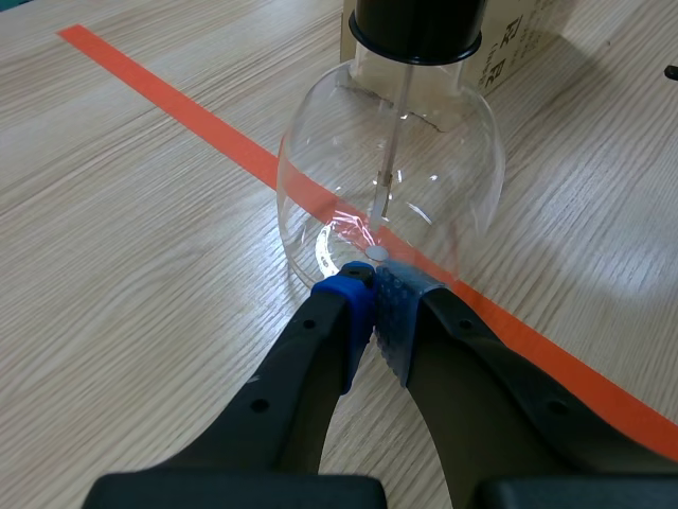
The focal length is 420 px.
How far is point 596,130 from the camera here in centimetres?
28.0

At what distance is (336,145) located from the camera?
141mm

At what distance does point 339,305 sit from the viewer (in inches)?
3.85

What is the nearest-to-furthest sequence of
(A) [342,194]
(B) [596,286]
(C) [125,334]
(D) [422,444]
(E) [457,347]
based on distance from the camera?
1. (E) [457,347]
2. (A) [342,194]
3. (D) [422,444]
4. (C) [125,334]
5. (B) [596,286]

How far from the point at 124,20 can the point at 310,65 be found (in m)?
0.161

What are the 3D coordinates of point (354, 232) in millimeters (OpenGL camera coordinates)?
(4, 11, -150)

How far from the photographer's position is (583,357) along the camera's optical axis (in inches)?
7.52

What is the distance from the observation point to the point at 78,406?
17.1cm

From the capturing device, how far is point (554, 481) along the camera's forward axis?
0.044m

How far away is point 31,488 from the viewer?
15.5 centimetres

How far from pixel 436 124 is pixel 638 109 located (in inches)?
9.75

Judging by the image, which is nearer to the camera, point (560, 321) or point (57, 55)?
point (560, 321)

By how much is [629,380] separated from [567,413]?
0.156m

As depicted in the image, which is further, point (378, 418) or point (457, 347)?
point (378, 418)

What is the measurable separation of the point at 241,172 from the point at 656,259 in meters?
0.237

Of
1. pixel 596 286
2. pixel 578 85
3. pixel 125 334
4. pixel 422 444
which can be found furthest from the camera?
pixel 578 85

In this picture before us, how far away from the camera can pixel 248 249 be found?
0.710 ft

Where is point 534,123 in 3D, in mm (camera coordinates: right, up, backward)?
(130, 95, -281)

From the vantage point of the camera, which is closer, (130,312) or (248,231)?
(130,312)

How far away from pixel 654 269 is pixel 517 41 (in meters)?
0.168

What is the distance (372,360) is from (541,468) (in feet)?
0.420

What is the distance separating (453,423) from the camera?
8.8 cm

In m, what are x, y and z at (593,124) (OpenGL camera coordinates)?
(0.173, 0.095, -0.284)
